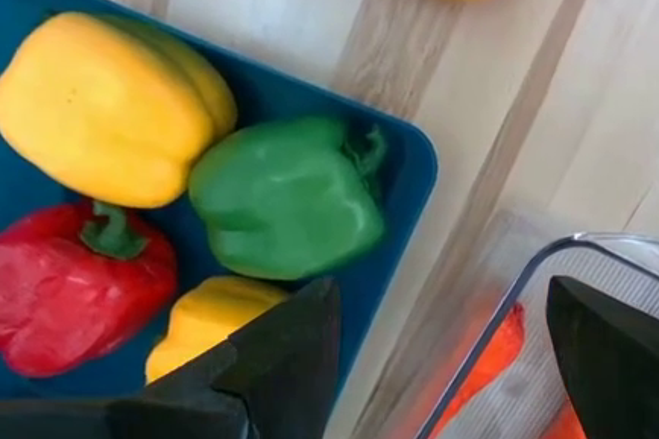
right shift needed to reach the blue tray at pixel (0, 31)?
no
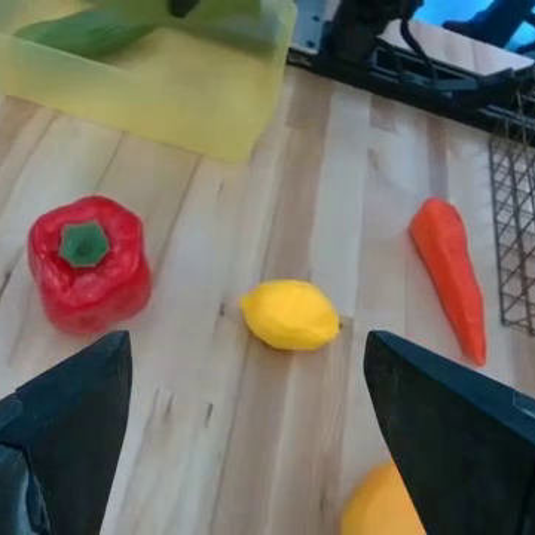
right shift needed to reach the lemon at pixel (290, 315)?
yes
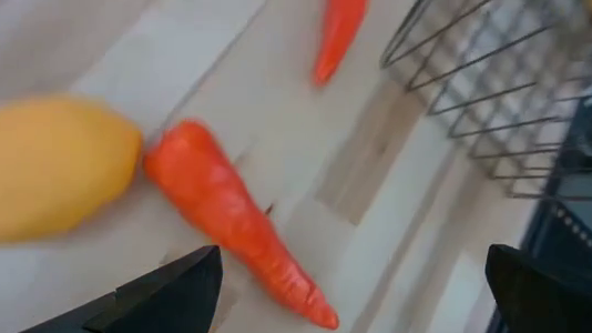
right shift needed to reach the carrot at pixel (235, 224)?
no
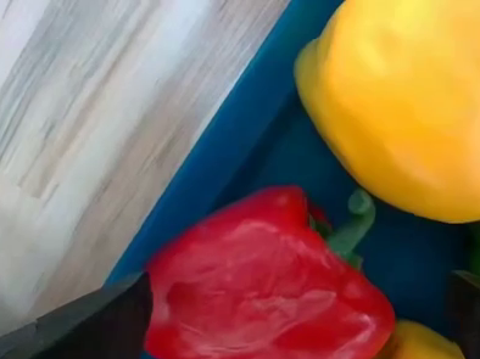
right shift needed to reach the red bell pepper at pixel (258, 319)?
no
